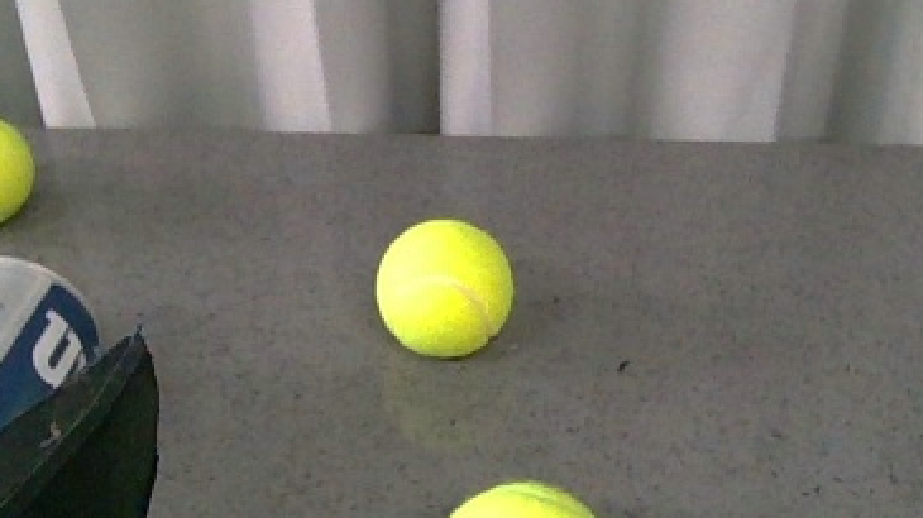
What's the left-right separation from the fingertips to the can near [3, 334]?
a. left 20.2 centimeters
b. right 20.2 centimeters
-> a.
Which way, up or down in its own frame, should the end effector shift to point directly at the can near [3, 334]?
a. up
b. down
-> b.
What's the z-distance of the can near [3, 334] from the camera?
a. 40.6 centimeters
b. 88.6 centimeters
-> a.
